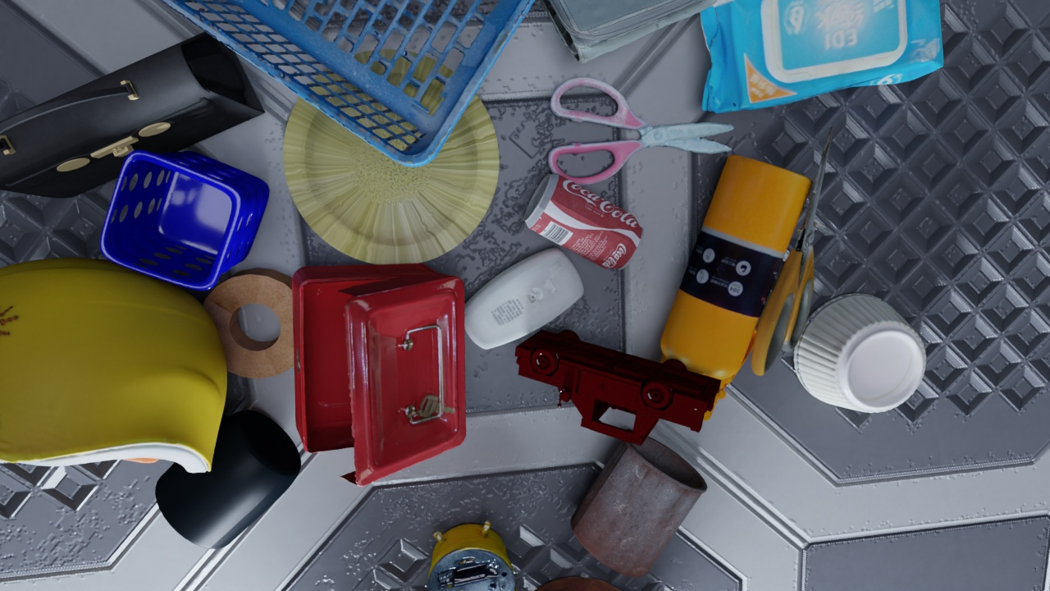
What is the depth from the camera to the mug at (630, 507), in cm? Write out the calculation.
Opposite edges: (673, 451), (597, 560)
True size across the line of sight ≈ 12.7 cm
Size in the image = √((673 − 597)² + (560 − 451)²) = 133 px
Focal length ≈ 750 px
Depth = focal length × true size ÷ size in the image = 750 × 12.7 ÷ 133 = 71.6 cm
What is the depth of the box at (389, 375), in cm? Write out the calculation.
Opposite edges: (364, 265), (364, 486)
True size across the line of sight ≈ 18.9 cm
Size in the image = 486 − 265 = 221 px
Depth = focal length × true size ÷ size in the image = 750 × 18.9 ÷ 221 = 64.1 cm
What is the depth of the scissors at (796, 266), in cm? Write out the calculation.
Opposite edges: (832, 134), (750, 355)
True size across the line of sight ≈ 20.7 cm
Size in the image = √((832 − 750)² + (355 − 134)²) = 236 px
Depth = focal length × true size ÷ size in the image = 750 × 20.7 ÷ 236 = 65.8 cm
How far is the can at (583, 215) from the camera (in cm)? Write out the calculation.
Opposite edges: (533, 195), (635, 251)
True size across the line of sight ≈ 10.2 cm
Size in the image = √((635 − 533)² + (251 − 195)²) = 116 px
Depth = focal length × true size ÷ size in the image = 750 × 10.2 ÷ 116 = 65.9 cm
